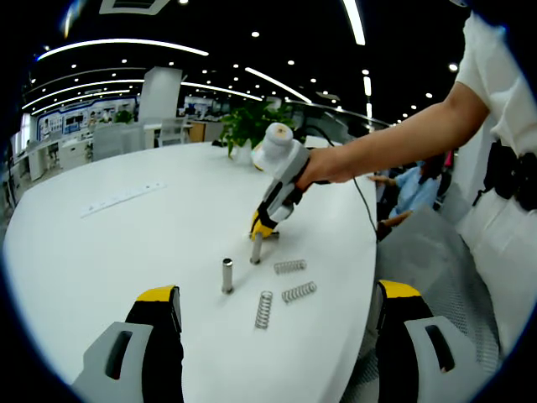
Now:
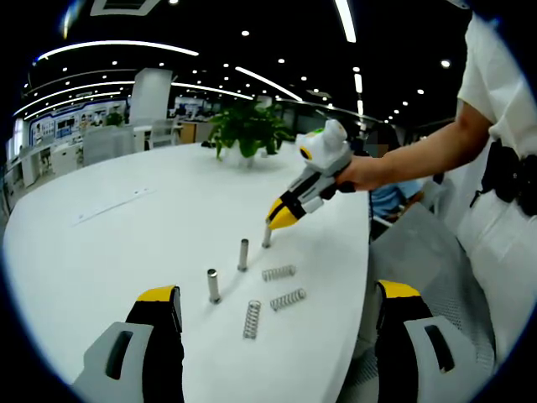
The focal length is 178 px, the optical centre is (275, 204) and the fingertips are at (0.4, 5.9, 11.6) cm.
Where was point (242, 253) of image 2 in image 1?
[256, 246]
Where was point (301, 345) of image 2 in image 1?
[311, 337]
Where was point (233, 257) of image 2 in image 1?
[245, 250]
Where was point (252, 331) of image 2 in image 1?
[264, 321]
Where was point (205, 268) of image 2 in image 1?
[219, 258]
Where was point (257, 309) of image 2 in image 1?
[269, 300]
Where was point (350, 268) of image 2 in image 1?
[358, 264]
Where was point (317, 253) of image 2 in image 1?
[327, 248]
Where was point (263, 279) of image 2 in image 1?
[275, 271]
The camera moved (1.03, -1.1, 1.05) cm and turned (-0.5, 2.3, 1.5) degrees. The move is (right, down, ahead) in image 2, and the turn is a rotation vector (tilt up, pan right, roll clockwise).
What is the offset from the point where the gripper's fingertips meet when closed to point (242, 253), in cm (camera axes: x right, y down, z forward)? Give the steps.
Match in image 1: (256, 246)
Lens distortion: small
With the camera's turn undone = (256, 246) rotated by (0.5, -2.3, -1.5) degrees = (250, 245)
Parallax in x = 250 - 242 = 8 px, too small to triangulate
Depth ≈ 25.4 cm
Right of the camera ≈ -4.8 cm
Down from the camera ≈ 7.3 cm
Offset = (right, down, depth) - fingertips = (-4.8, 7.3, 25.4) - (0.4, 5.9, 11.6) = (-5.2, 1.4, 13.8) cm
Would the fingertips close on that exact spot? no
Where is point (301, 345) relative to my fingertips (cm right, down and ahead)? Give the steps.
Match in image 1: (311, 337)
Lens distortion: too large to triangulate
Depth ≈ 16.9 cm
Right of the camera ≈ 3.3 cm
Down from the camera ≈ 17.5 cm
Offset = (right, down, depth) - fingertips = (3.3, 17.5, 16.9) - (0.4, 5.9, 11.6) = (2.9, 11.6, 5.3) cm
Would the fingertips close on that exact spot? no
